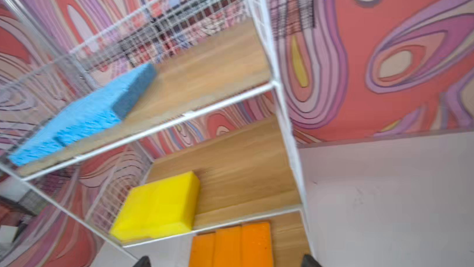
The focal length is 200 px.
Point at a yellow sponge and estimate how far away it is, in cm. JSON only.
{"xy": [157, 214], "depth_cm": 28.5}
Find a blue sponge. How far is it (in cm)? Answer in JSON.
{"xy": [91, 115], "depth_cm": 19.3}
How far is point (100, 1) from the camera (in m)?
0.545
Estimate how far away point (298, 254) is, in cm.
41.9
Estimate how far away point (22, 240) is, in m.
0.582
